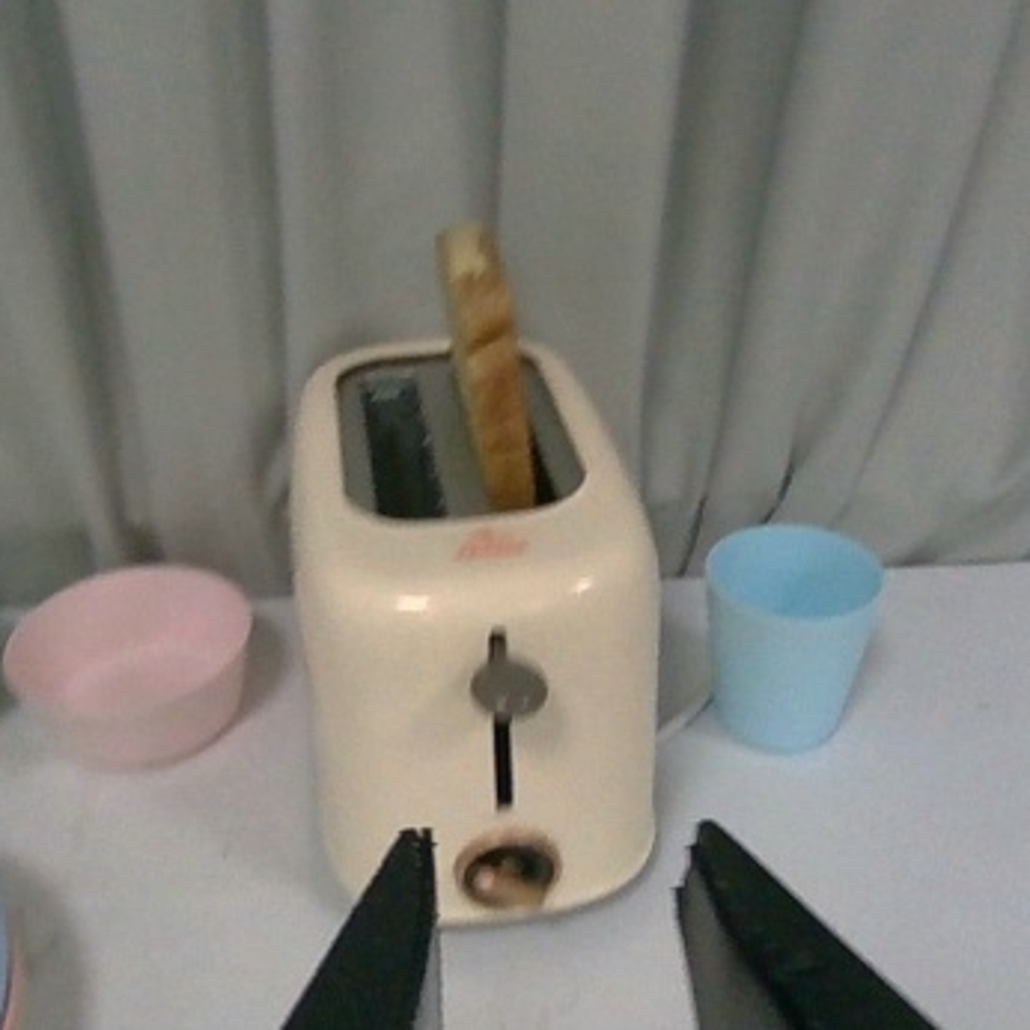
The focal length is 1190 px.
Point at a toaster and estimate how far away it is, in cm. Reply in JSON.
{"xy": [480, 641], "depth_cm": 38.6}
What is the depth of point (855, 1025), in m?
0.073
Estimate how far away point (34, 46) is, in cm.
47.7
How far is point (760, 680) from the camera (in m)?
0.519
